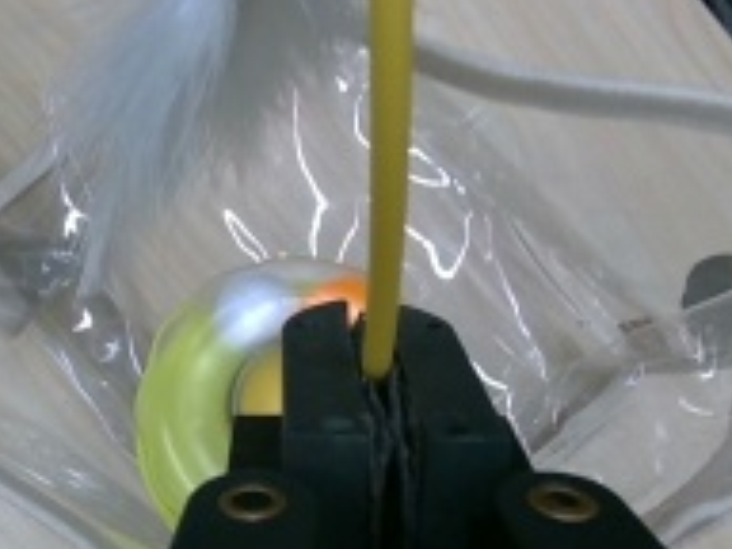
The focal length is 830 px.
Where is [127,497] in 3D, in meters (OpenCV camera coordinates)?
(-0.101, 0.094, 0.338)

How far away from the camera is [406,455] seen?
0.083 meters

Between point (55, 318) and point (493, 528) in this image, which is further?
point (55, 318)

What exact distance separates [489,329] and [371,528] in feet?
0.967

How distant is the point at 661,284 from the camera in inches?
15.39

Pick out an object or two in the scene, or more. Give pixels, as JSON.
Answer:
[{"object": "thin yellow rod", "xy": [390, 93]}]

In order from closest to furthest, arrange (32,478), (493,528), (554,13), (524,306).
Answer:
(493,528) < (32,478) < (524,306) < (554,13)

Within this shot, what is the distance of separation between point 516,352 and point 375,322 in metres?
0.287

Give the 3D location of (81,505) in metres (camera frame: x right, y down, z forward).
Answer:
(-0.120, 0.097, 0.334)

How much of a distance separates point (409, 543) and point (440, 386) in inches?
0.68

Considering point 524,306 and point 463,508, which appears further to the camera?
point 524,306

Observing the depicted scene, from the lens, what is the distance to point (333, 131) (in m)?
0.374

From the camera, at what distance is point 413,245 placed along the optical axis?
0.375 m

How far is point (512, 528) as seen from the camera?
68 millimetres

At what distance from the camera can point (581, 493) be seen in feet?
0.243

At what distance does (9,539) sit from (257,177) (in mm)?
187

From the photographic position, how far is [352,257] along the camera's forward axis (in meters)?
0.368

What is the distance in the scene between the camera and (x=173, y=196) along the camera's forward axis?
0.356 metres
